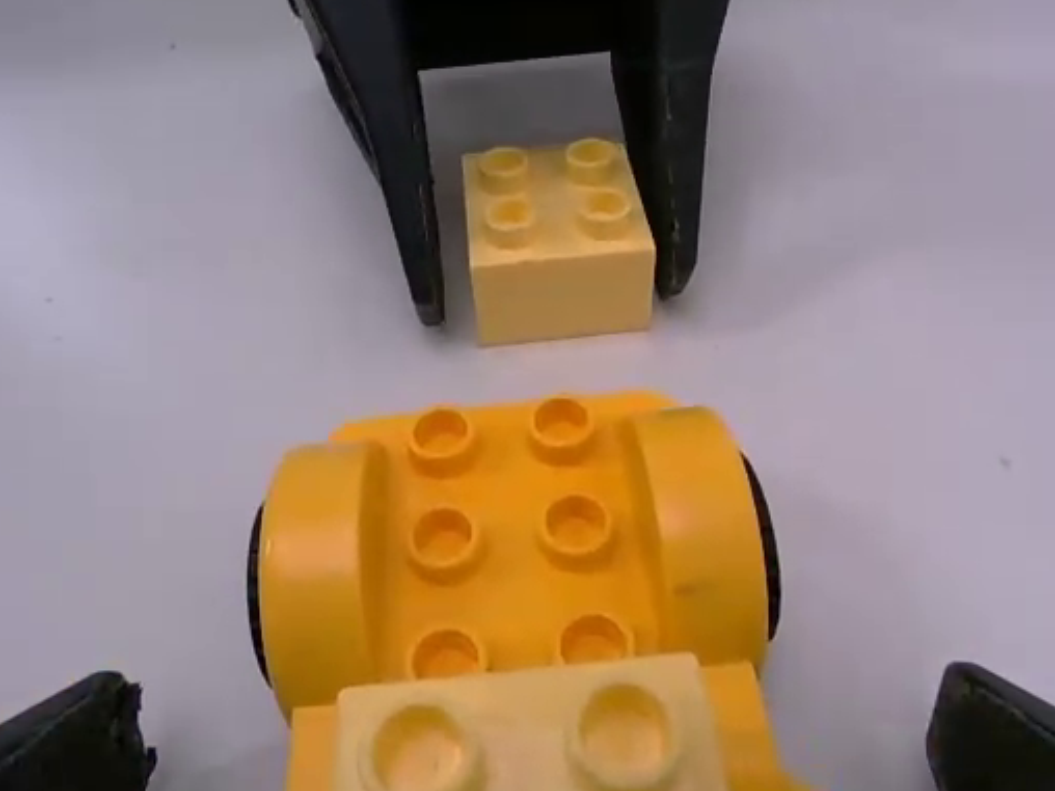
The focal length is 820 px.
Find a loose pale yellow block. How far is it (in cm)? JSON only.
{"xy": [563, 295], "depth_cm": 14.6}
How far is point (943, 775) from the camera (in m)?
0.092
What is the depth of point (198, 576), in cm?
12.6
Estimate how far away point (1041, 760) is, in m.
0.074
